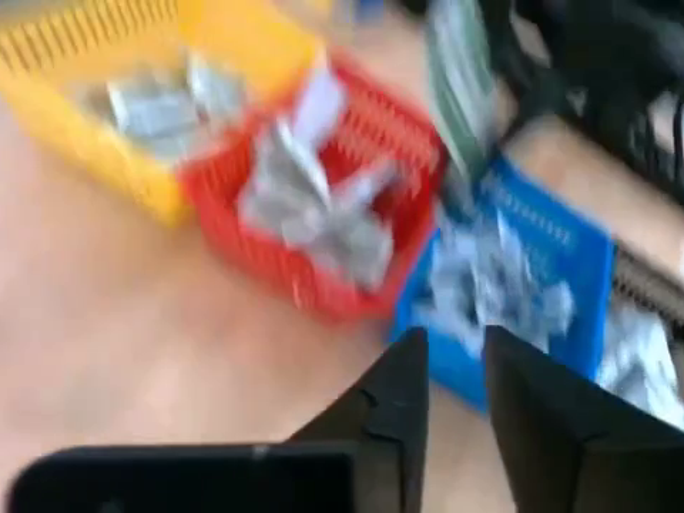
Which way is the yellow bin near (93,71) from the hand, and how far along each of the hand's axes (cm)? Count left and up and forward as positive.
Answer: 19.3, 6.8, 18.6
